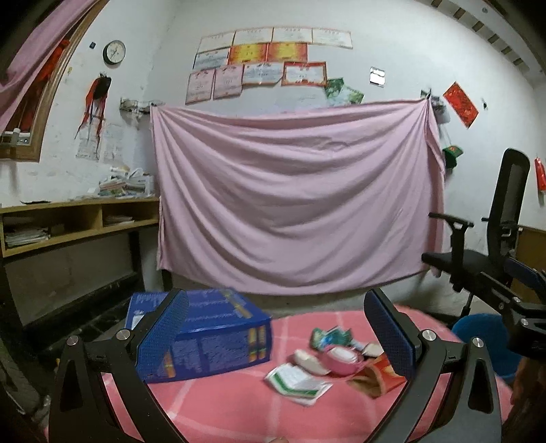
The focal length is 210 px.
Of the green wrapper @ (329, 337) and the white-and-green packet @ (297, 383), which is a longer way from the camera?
the green wrapper
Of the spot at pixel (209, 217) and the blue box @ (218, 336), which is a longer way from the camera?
the spot at pixel (209, 217)
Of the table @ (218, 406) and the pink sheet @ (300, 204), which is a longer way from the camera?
the pink sheet
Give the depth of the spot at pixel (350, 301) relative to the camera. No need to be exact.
117 centimetres
